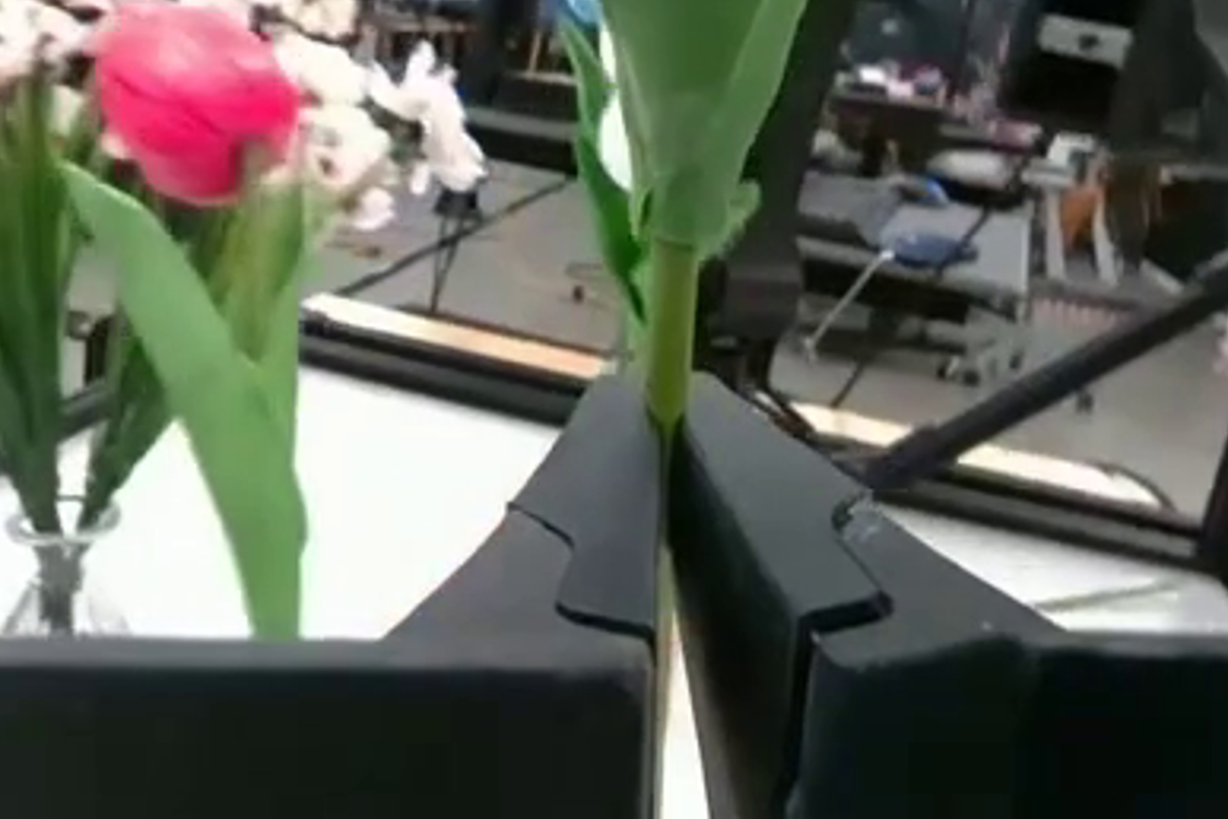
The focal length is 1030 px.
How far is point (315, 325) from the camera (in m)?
0.882
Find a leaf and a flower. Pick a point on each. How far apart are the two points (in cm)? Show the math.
Leaf: pixel (230, 411), depth ≈ 21.7 cm
Flower: pixel (195, 93), depth ≈ 20.1 cm
Gap in the image plane ≈ 6.4 cm
Depth gap = 21.7 - 20.1 = 1.6 cm
Straight-line distance = √(gap in the image plane² + depth gap²) = √(6.4² + 1.6²) = 6.6 cm
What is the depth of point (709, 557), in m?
0.080
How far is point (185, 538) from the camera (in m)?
0.557
